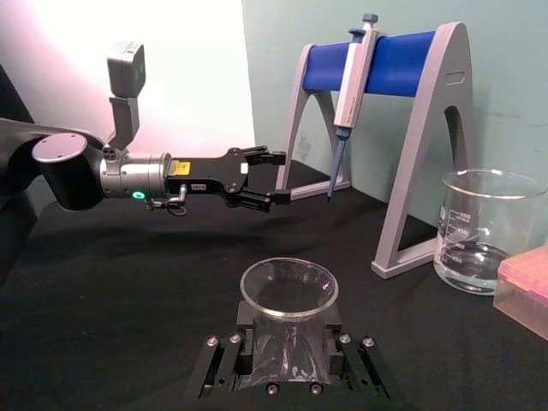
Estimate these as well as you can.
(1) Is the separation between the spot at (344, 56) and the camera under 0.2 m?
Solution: No
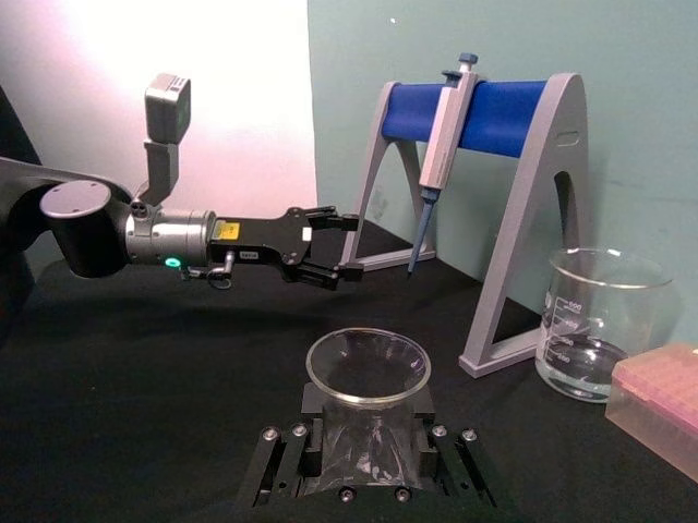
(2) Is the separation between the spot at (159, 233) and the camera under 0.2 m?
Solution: No
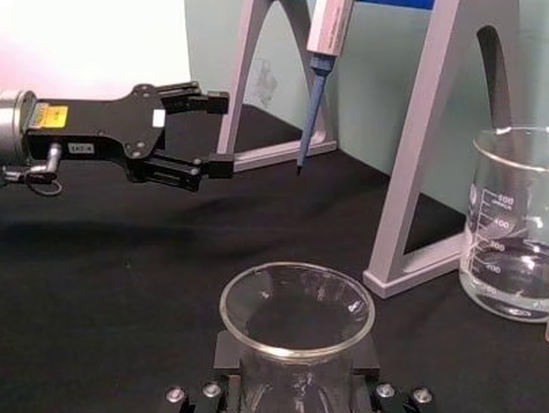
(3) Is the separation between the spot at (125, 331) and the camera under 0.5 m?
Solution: Yes
